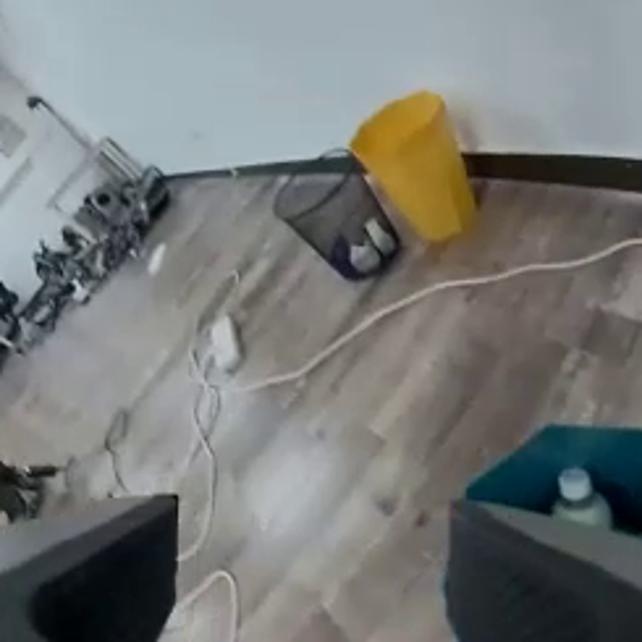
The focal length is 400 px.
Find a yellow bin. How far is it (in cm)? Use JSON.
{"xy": [412, 153], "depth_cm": 76.2}
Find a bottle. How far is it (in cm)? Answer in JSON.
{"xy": [580, 501], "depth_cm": 32.2}
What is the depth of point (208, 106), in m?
1.689
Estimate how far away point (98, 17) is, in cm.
150.5
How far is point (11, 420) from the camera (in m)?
2.773
